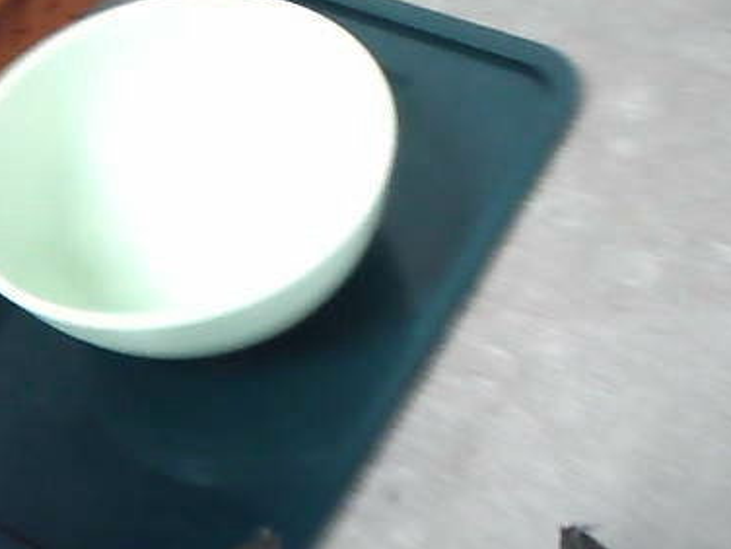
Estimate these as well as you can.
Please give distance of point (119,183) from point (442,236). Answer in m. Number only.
0.113
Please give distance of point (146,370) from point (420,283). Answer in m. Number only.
0.098
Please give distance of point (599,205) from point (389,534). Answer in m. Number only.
0.144
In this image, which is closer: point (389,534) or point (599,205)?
point (389,534)
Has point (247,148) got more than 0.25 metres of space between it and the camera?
yep
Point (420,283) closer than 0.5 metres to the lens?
yep
